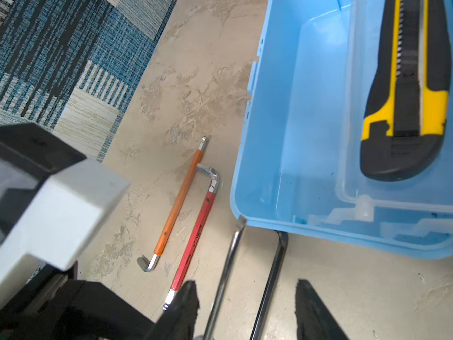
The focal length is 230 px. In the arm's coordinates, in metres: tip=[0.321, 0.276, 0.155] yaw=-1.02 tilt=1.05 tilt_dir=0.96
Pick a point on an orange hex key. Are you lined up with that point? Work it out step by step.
Orange hex key: pixel (178, 203)
Spot straight below the gripper: (335, 288)
Offset right in the image: about -0.206 m
Offset up in the image: about 0.106 m
Image right, in the arm's axes = (cos(yaw), sin(yaw)) = (cos(-1.02), sin(-1.02)) = (0.523, -0.852)
Image up, in the arm's axes = (-sin(yaw), cos(yaw)) = (0.852, 0.523)
Move = offset right * image right + offset up * image up = -0.206 * (0.523, -0.852) + 0.106 * (0.852, 0.523) = (-0.017, 0.231) m
Target = tip + move = (0.321, 0.276) + (-0.017, 0.231) = (0.304, 0.507) m
Distance to move = sqrt((-0.017)^2 + 0.231^2) = 0.232 m
Lined up (within 0.02 m)? 0.232 >= 0.02, so no
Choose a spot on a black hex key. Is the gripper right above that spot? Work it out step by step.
Black hex key: pixel (270, 282)
Spot straight below the gripper: (335, 288)
Offset right in the image: about -0.059 m
Offset up in the image: about 0.006 m
Image right, in the arm's axes = (cos(yaw), sin(yaw)) = (cos(-1.02), sin(-1.02)) = (0.523, -0.852)
Image up, in the arm's axes = (-sin(yaw), cos(yaw)) = (0.852, 0.523)
Move = offset right * image right + offset up * image up = -0.059 * (0.523, -0.852) + 0.006 * (0.852, 0.523) = (-0.026, 0.053) m
Target = tip + move = (0.321, 0.276) + (-0.026, 0.053) = (0.295, 0.329) m
Distance to move = sqrt((-0.026)^2 + 0.053^2) = 0.059 m
Lined up (within 0.02 m)? 0.059 >= 0.02, so no
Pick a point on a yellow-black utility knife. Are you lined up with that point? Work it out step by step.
Yellow-black utility knife: pixel (405, 71)
Spot straight below the gripper: (335, 288)
Offset right in the image: about 0.084 m
Offset up in the image: about 0.106 m
Image right, in the arm's axes = (cos(yaw), sin(yaw)) = (cos(-1.02), sin(-1.02)) = (0.523, -0.852)
Image up, in the arm's axes = (-sin(yaw), cos(yaw)) = (0.852, 0.523)
Move = offset right * image right + offset up * image up = 0.084 * (0.523, -0.852) + 0.106 * (0.852, 0.523) = (0.134, -0.016) m
Target = tip + move = (0.321, 0.276) + (0.134, -0.016) = (0.455, 0.260) m
Distance to move = sqrt(0.134^2 + (-0.016)^2) = 0.135 m
Lined up (within 0.02 m)? 0.135 >= 0.02, so no
